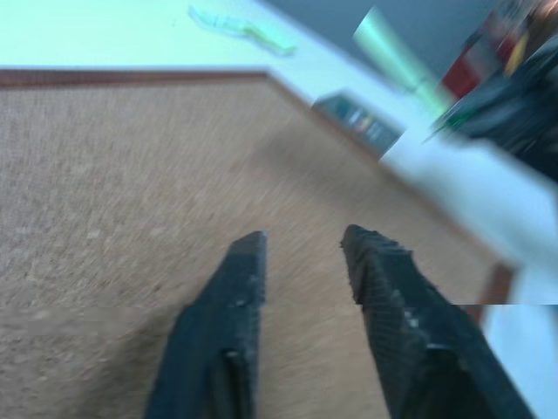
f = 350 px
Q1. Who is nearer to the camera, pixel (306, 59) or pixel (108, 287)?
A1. pixel (108, 287)

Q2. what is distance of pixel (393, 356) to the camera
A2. 69 millimeters

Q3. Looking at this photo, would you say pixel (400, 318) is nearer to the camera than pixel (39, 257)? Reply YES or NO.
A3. YES

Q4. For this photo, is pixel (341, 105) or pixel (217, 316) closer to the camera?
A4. pixel (217, 316)

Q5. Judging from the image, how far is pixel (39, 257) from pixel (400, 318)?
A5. 132 millimeters

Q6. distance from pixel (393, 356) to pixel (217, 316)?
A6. 36 millimeters

